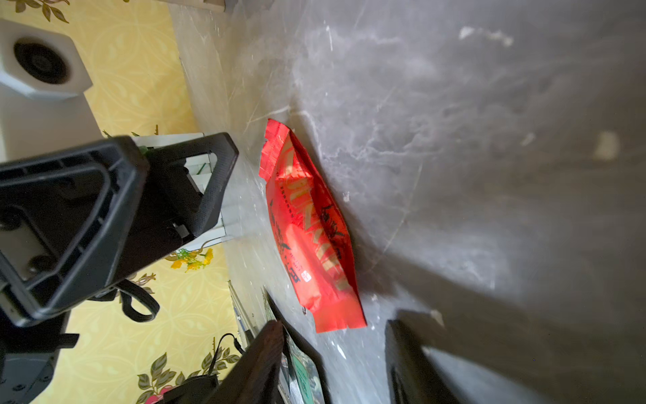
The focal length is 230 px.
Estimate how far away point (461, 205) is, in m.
0.07
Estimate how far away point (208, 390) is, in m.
0.36
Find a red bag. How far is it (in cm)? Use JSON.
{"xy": [308, 225], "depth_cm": 10.9}
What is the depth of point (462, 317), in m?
0.07
